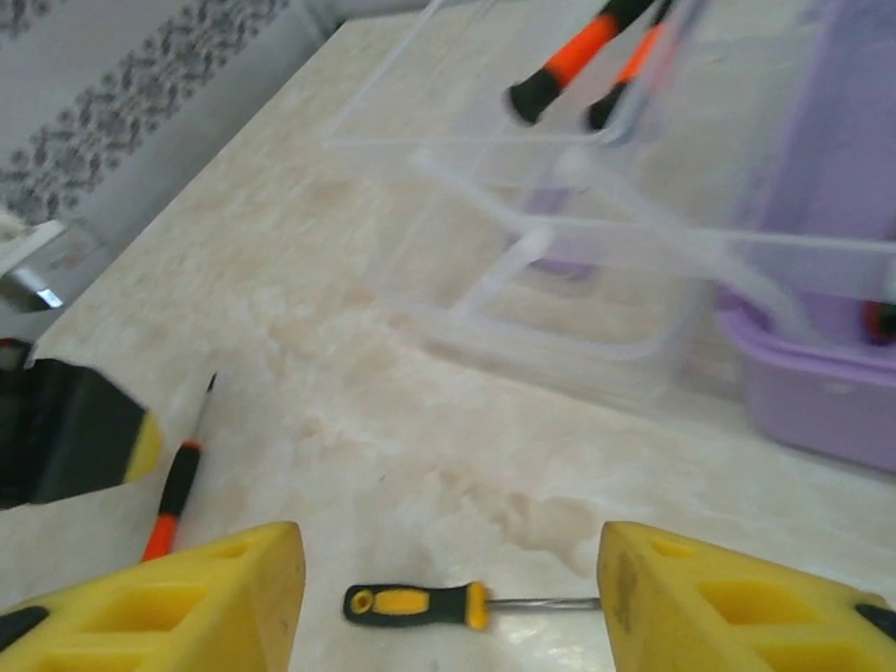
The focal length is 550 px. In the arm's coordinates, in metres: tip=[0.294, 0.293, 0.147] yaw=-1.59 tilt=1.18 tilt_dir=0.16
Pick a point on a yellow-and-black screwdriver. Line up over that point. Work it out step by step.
Yellow-and-black screwdriver: pixel (374, 605)
Going straight down, the gripper lands at: (606, 671)
Offset right in the image ≈ -0.085 m
Offset up in the image ≈ 0.025 m
Image right, in the arm's axes = (cos(yaw), sin(yaw)) = (cos(-1.59), sin(-1.59)) = (-0.019, -1.000)
Image up, in the arm's axes = (-sin(yaw), cos(yaw)) = (1.000, -0.019)
Move = offset right * image right + offset up * image up = -0.085 * (-0.019, -1.000) + 0.025 * (1.000, -0.019) = (0.027, 0.085) m
New position = tip + move = (0.294, 0.293) + (0.027, 0.085) = (0.321, 0.378) m
Distance to move = sqrt(0.027^2 + 0.085^2) = 0.089 m
Lined up before the move (within 0.02 m)? 0.089 >= 0.02, so no
